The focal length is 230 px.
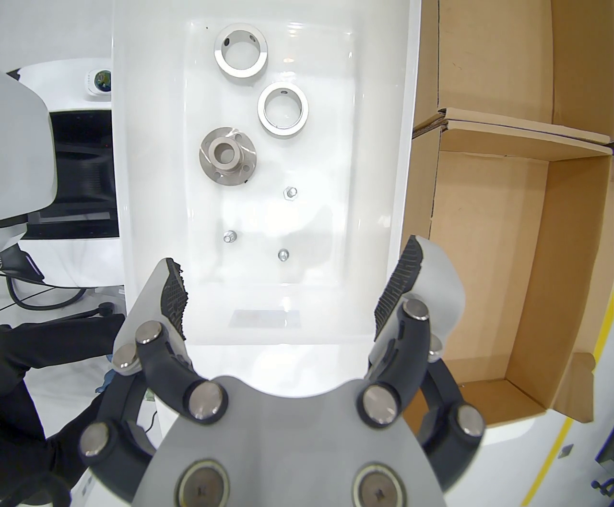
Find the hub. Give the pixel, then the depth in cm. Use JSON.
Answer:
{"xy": [226, 156], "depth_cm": 22.1}

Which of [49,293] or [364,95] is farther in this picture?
[49,293]

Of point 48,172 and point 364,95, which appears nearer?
point 364,95

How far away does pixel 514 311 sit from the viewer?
0.956ft

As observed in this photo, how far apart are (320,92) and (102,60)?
576mm

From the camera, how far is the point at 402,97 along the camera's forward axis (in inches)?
5.93

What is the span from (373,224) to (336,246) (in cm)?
4.9

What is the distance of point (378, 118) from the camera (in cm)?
23.7

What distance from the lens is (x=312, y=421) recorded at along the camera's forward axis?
0.054 meters

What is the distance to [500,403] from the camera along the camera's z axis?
270 millimetres

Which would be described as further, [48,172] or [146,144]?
[48,172]

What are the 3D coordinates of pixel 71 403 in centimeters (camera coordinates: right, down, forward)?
(-101.9, 72.2, 96.6)

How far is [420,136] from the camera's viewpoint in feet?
0.669

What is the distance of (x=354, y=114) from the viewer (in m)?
0.235

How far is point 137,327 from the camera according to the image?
8.3cm

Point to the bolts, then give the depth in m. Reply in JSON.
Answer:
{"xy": [229, 237], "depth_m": 0.250}

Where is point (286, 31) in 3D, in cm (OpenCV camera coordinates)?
(-0.9, -21.0, 21.7)

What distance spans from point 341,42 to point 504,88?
195 mm

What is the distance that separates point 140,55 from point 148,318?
26.7 cm

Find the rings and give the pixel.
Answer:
(240, 51)
